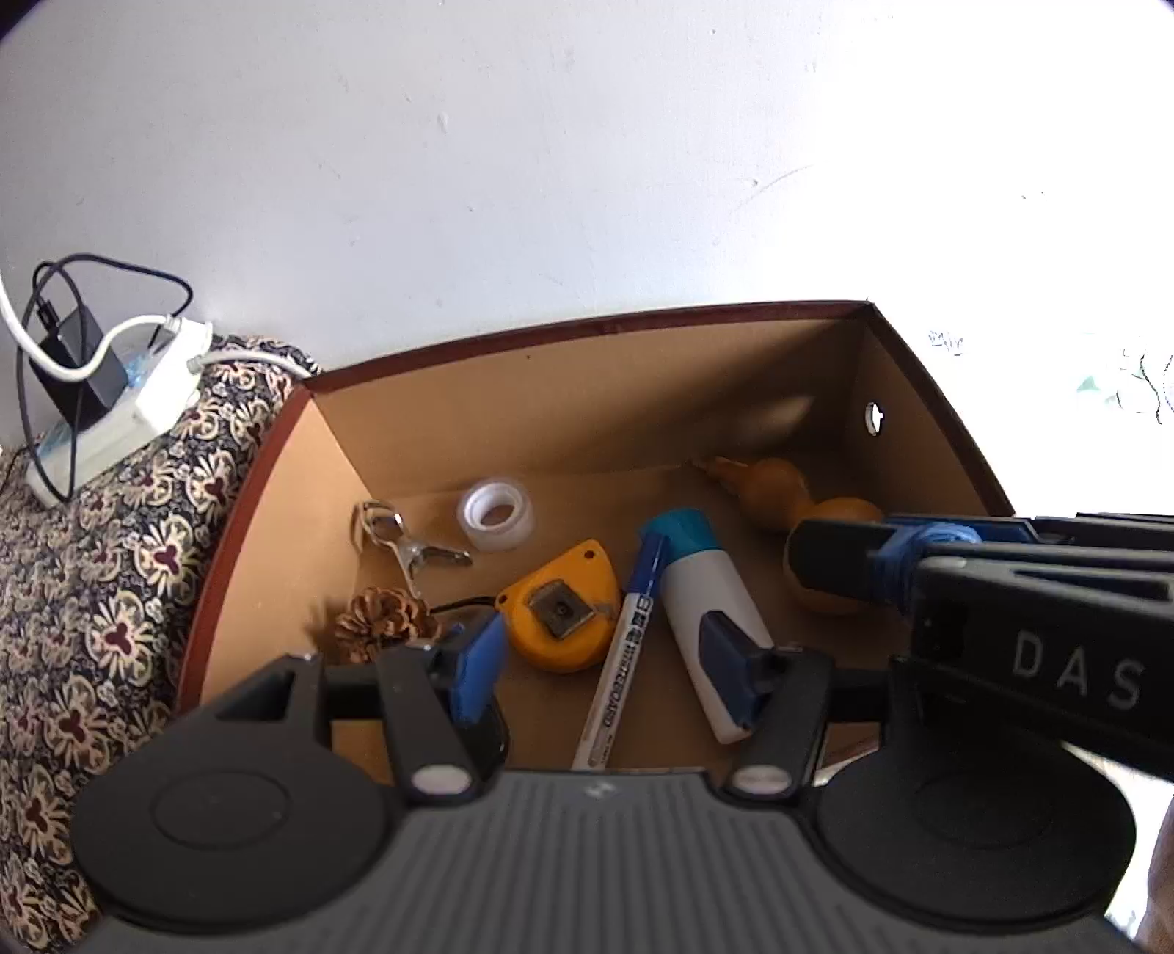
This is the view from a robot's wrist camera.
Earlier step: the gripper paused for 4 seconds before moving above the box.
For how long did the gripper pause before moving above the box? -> 4 seconds
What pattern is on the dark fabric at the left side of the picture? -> The fabric has a floral pattern in cream with dark red accents.
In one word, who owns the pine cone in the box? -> Unknown
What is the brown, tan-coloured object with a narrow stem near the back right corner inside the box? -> It is a gourd.
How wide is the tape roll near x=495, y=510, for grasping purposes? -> 4.4cm
